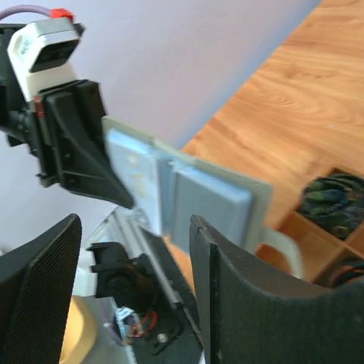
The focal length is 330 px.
Q: How far is it, along the gripper's heading, from the fingertips to the holder at (x=260, y=199) (inches)? No need to be exact. Spell it out.
A: Two inches.
Q: to reach the holder at (x=260, y=199) do the jaws go right?
A: Yes.
